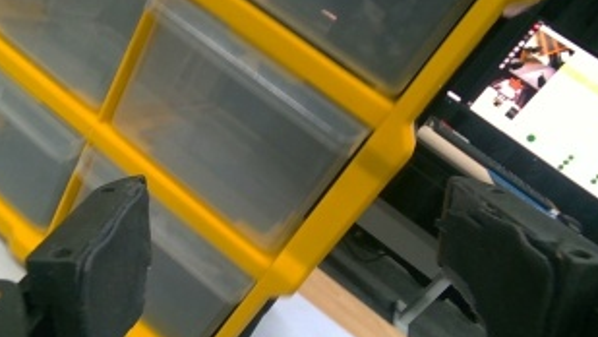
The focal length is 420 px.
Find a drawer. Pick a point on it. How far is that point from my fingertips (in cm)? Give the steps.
Where the fingertips would meet: at (291, 198), depth ≈ 11.2 cm
Drawer: at (237, 128), depth ≈ 19.9 cm
Forward = object depth - fingertip depth = 19.9 - 11.2 = 8.7 cm
Right of the fingertips ≈ -1.9 cm
Down from the fingertips ≈ -2.8 cm
Distance = sqrt(forward^2 + right^2 + down^2) = sqrt(8.7^2 + (-1.9)^2 + (-2.8)^2) = 9.3 cm
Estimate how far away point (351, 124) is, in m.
0.175
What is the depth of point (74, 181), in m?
0.241
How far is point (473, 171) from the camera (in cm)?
112.9
